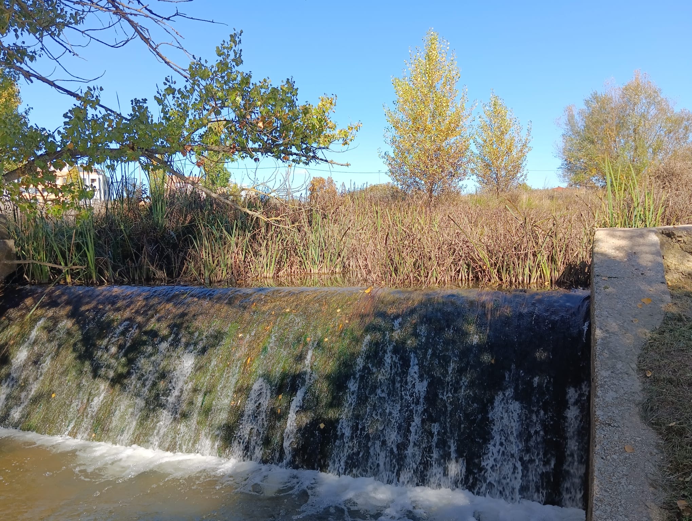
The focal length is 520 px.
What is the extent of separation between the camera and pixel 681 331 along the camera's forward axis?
10.0 feet

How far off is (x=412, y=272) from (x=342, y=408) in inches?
114

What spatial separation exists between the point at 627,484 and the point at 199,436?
317cm

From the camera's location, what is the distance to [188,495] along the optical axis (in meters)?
3.53

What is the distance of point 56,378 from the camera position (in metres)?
5.21

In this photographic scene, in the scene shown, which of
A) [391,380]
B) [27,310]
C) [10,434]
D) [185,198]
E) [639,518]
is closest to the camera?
[639,518]

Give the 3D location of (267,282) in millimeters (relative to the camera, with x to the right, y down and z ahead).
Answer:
(-1105, 302, 7301)

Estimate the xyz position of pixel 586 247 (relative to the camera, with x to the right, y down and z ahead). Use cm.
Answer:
(261, -15, 567)

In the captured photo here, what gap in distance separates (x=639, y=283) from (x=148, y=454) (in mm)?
3981

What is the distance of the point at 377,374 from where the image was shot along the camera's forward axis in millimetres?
4113

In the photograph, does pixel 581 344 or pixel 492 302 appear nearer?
pixel 581 344

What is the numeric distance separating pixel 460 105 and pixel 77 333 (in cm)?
1968

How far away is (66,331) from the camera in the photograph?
5.57 metres

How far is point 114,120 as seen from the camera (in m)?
4.18

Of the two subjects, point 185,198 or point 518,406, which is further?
point 185,198

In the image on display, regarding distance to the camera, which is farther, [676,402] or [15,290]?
[15,290]

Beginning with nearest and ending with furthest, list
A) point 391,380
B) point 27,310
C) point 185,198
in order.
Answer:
1. point 391,380
2. point 27,310
3. point 185,198

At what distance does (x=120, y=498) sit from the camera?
11.5 feet

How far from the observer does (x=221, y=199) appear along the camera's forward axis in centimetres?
487

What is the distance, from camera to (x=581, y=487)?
128 inches

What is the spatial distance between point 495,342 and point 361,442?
125cm

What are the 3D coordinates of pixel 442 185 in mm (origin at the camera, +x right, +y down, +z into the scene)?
(3821, -2975, 20625)

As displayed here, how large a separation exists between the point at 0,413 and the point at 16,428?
329mm
